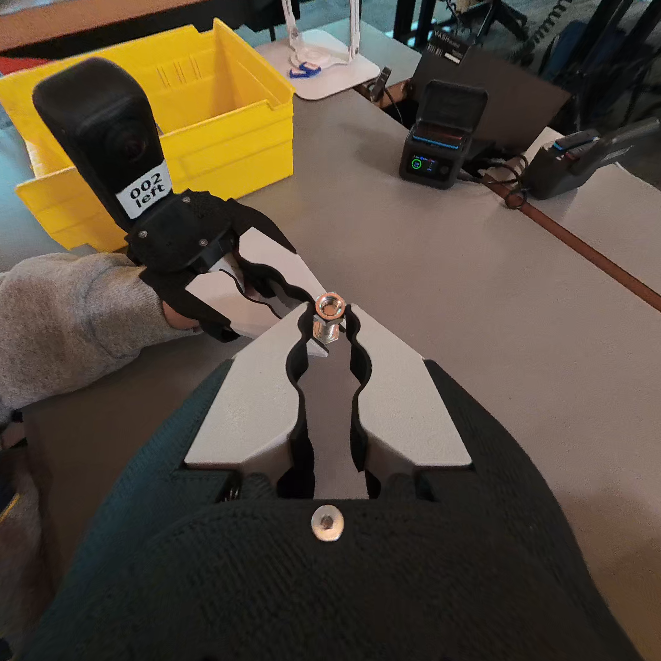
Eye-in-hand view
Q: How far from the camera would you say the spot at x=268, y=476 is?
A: About 7.0 cm.
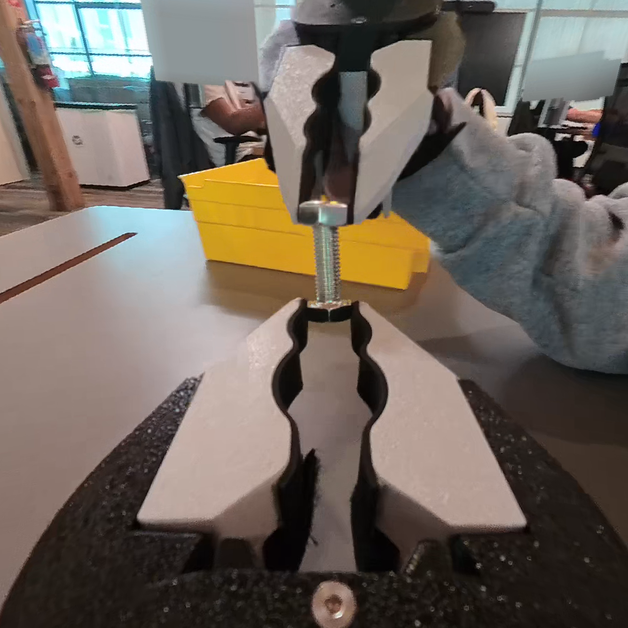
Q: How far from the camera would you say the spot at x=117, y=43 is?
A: About 506.0 cm.
